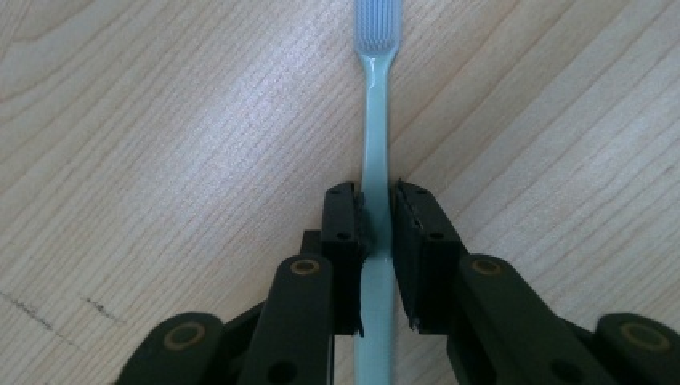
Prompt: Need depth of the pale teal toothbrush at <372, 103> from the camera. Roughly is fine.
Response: 4 in

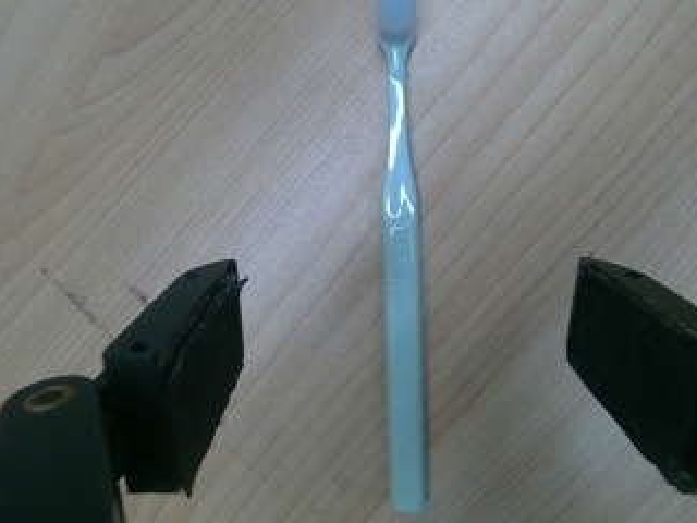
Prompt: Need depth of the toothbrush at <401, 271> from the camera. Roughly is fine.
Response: 6 in

